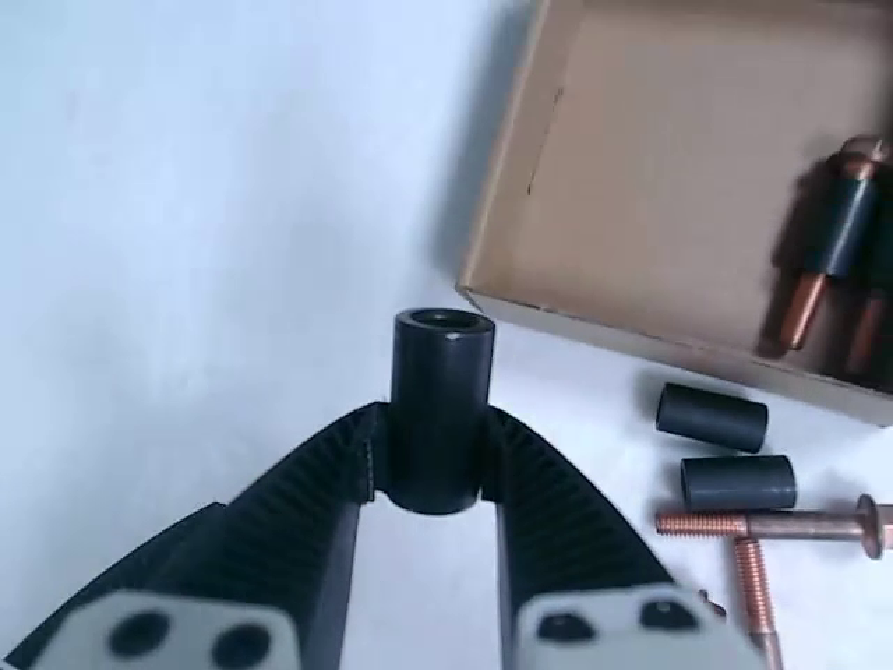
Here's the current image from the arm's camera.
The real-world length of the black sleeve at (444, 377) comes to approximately 4.2 cm.
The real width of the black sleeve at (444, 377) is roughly 1.9 cm.
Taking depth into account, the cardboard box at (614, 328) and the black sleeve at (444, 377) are 9.1 cm apart.
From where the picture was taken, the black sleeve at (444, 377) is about 11.9 cm away.
